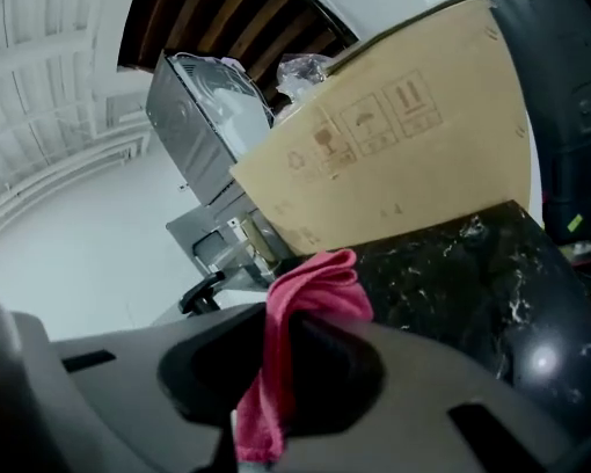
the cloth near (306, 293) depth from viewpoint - 0.102 m
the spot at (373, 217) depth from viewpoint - 0.285 m
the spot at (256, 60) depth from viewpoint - 1.182 m
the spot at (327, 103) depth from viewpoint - 0.190 m
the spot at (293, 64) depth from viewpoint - 0.292 m
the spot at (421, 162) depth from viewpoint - 0.196 m
